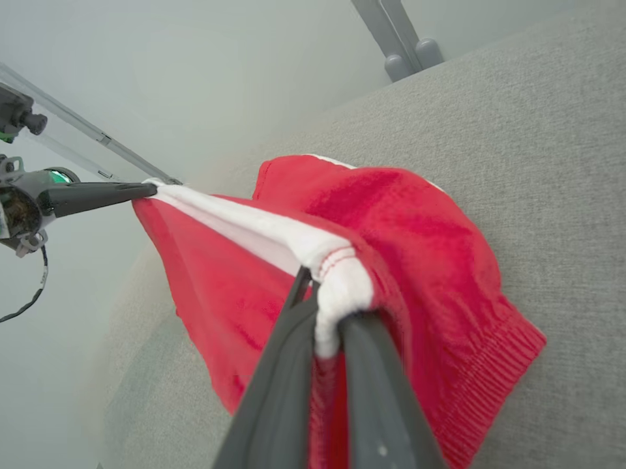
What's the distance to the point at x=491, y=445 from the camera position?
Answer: About 5.5 inches
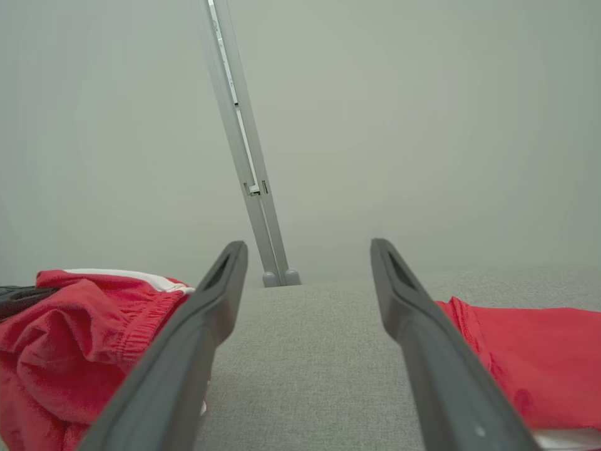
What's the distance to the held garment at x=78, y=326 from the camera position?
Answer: About 7.2 inches
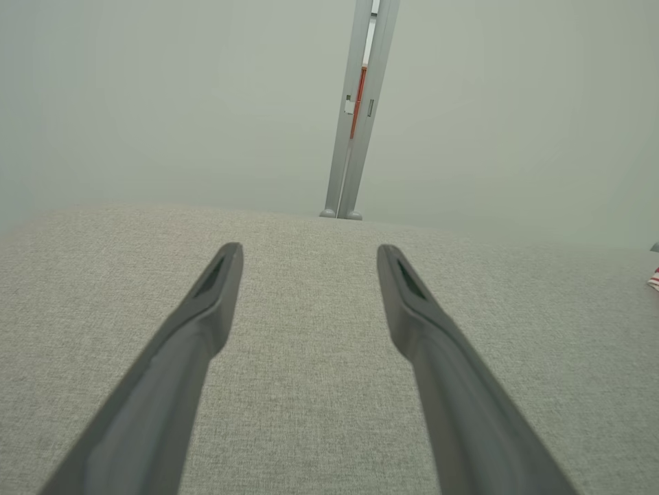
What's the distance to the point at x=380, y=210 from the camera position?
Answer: About 33.3 inches
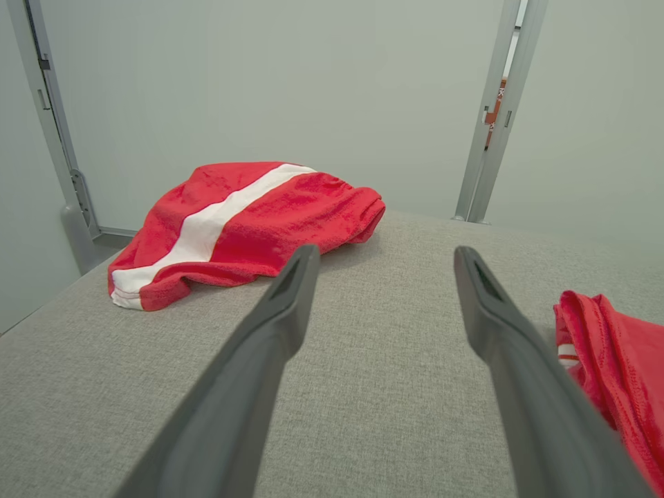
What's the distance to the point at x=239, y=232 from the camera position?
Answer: About 12.7 inches
